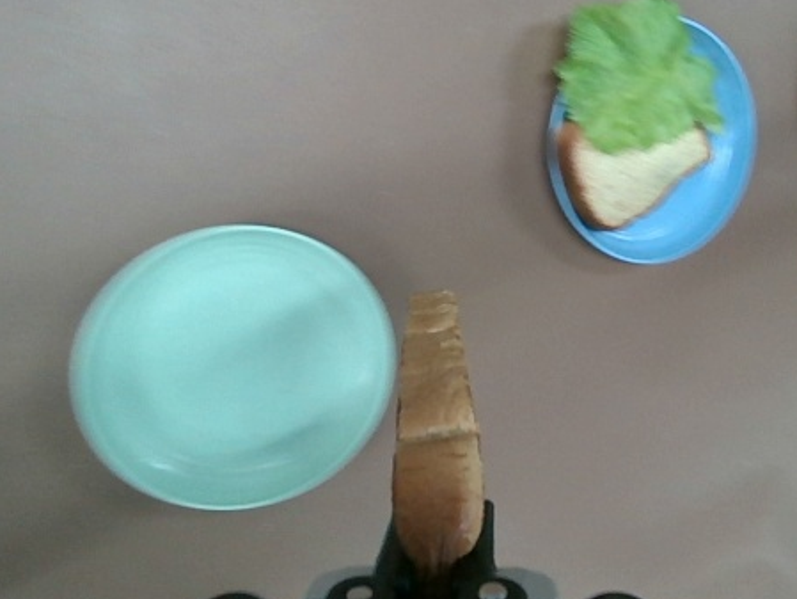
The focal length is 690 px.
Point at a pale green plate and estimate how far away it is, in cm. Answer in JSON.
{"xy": [233, 368], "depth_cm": 47.7}
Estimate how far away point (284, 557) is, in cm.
52.5
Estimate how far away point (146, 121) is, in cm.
42.8
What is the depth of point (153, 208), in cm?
44.0
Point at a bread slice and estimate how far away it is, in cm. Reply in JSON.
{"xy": [615, 189], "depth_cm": 53.3}
